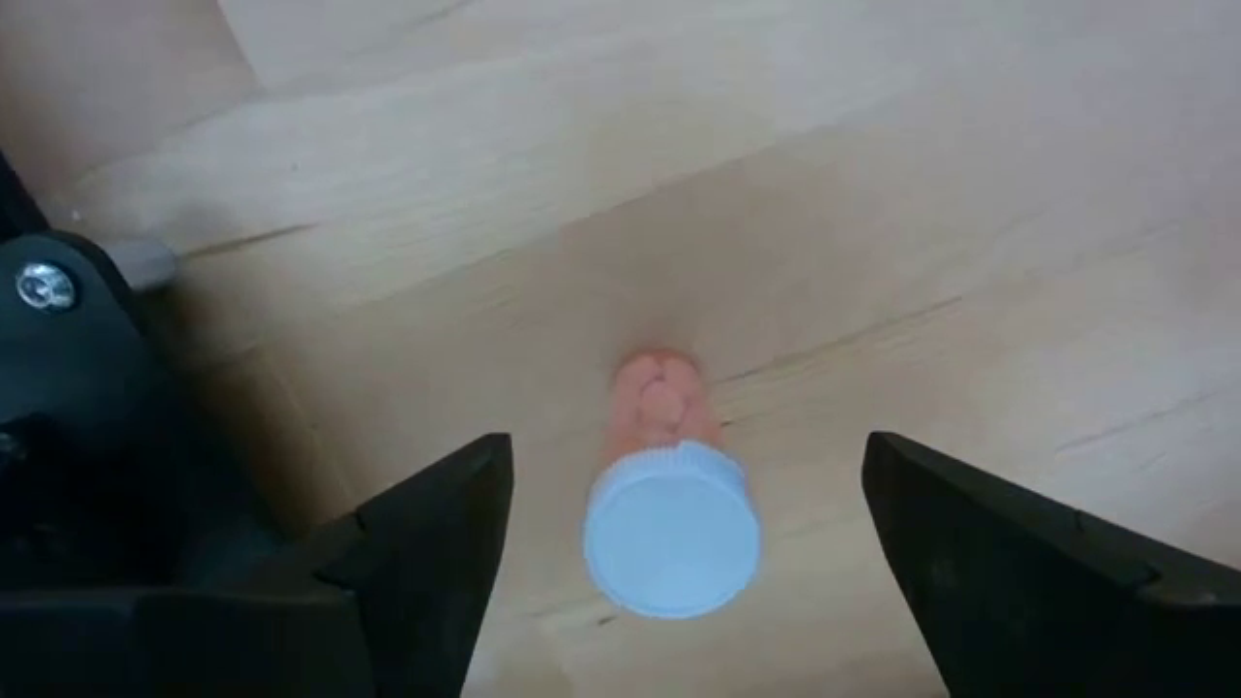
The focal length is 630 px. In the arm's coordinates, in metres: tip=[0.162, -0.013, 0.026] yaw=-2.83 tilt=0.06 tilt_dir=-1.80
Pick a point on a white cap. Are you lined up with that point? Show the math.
White cap: at (668, 528)
Going straight down, the gripper lands at: (684, 463)
Offset right in the image ~ -0.005 m
Offset up in the image ~ -0.002 m
Image right, in the arm's axes = (cos(yaw), sin(yaw)) = (cos(-2.83), sin(-2.83)) = (-0.952, -0.307)
Image up, in the arm's axes = (-sin(yaw), cos(yaw)) = (0.307, -0.952)
Move = offset right * image right + offset up * image up = -0.005 * (-0.952, -0.307) + (-0.002) * (0.307, -0.952) = (0.004, 0.003) m
Goal = tip + move = (0.162, -0.013) + (0.004, 0.003) = (0.166, -0.010) m
Distance to move = sqrt(0.004**2 + 0.003**2) = 0.005 m
Lined up (within 0.02 m)? 0.005 < 0.02, so yes
